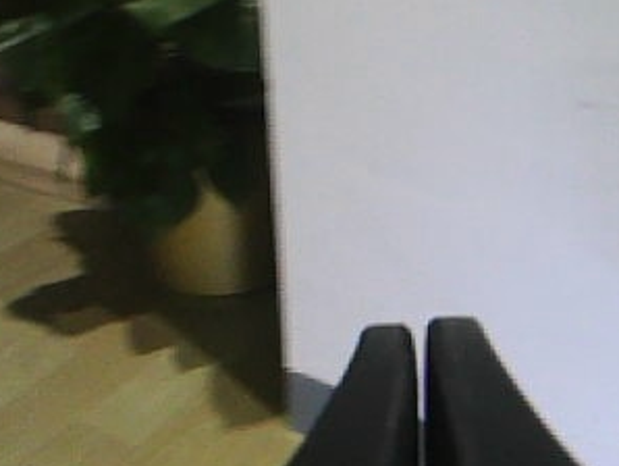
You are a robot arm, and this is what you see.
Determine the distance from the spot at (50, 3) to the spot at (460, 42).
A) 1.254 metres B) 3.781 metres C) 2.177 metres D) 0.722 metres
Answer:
D
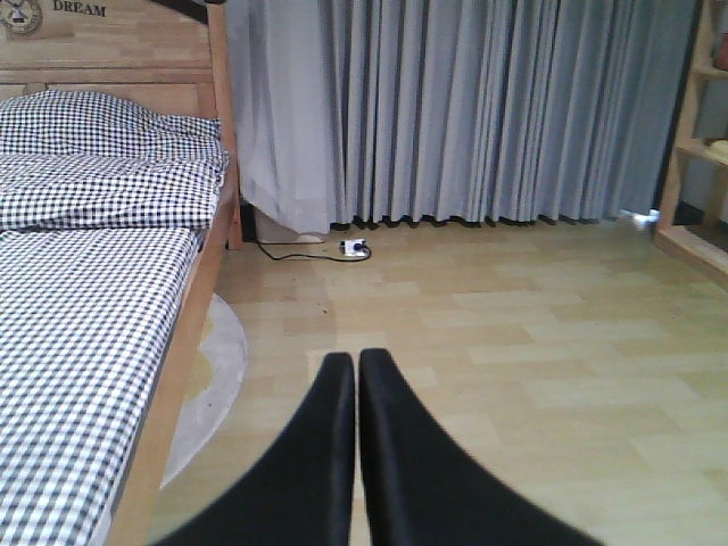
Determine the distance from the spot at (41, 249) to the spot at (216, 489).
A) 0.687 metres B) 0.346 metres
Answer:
A
